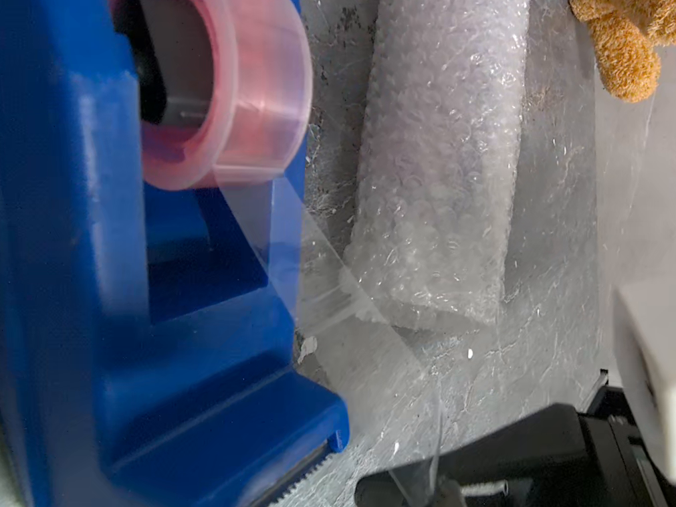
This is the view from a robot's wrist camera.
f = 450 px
how far behind the point at (666, 362), depth-wise, is the point at (196, 354)? [metres]

0.036 m.

Range to the blue tape dispenser at (69, 225)? [metres]

0.089 m.

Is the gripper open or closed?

Not clear from this view

From where this photo was taken, how far away is the point at (7, 360)? [metres]

0.112 m.

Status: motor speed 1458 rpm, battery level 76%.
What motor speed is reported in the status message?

The reported motor speed is 1458 rpm.

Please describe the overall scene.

A blue tape dispenser with a serrated cutter holds a pinkish roll of clear tape, and a loose strip of the tape extends from it. Beside it, a bubble-wrapped item rests on a worn grey surface. A black mechanical part and a white object are at the lower right, and part of something orange and fuzzy is visible in the upper right corner.

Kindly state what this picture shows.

The picture shows a close view of a blue tape dispenser beside a bubble-wrapped item on a grey surface, with black mechanical equipment in the lower right.

